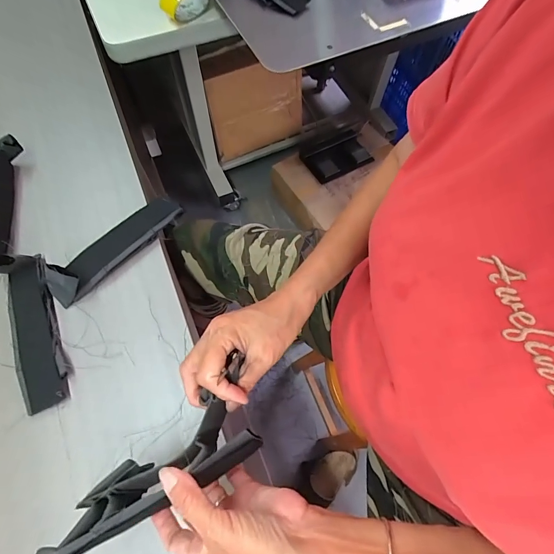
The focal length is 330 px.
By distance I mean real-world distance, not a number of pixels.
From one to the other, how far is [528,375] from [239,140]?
1242mm

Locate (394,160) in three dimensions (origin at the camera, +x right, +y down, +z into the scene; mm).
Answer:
(128, -129, 359)

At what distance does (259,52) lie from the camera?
48.0 centimetres

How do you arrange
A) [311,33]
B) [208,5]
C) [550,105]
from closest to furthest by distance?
[550,105]
[311,33]
[208,5]

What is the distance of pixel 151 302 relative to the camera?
1.411 feet

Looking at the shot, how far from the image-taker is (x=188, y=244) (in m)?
0.524

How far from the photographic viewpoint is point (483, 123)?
0.649ft

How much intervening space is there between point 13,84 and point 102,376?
2.990 feet

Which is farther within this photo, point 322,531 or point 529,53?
point 322,531

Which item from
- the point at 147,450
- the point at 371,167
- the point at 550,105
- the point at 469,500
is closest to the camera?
the point at 550,105

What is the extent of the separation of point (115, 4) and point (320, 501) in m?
1.541

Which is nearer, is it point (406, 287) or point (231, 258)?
point (406, 287)

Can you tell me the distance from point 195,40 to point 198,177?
700mm

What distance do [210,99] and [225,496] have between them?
3.696 feet

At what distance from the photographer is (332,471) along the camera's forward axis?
38.90 inches

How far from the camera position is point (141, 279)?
0.441 metres

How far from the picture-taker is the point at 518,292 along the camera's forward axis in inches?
7.06

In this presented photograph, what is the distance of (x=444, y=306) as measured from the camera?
21.9 cm

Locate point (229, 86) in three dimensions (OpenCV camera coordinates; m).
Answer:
(-0.160, -0.638, 1.062)

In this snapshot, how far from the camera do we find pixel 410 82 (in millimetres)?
1290

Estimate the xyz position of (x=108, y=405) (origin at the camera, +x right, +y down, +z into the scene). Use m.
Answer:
(-0.195, 0.148, 0.385)

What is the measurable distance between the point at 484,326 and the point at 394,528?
6.76 inches
